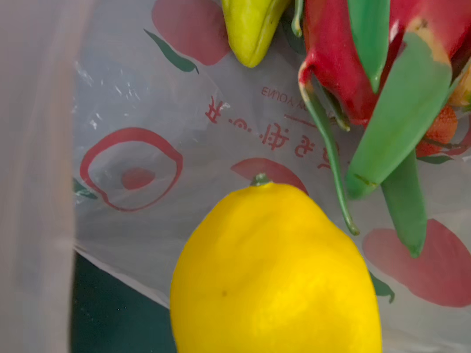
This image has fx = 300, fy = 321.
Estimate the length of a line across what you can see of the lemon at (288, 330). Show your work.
Real span: about 5.5 cm
Edge pixels: (173, 334), (380, 327)
Span in pixels = sqrt((380 - 173)^2 + (334 - 327)^2) = 207 px
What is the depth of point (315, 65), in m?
0.165
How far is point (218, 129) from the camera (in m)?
0.211
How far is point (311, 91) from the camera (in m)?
0.171
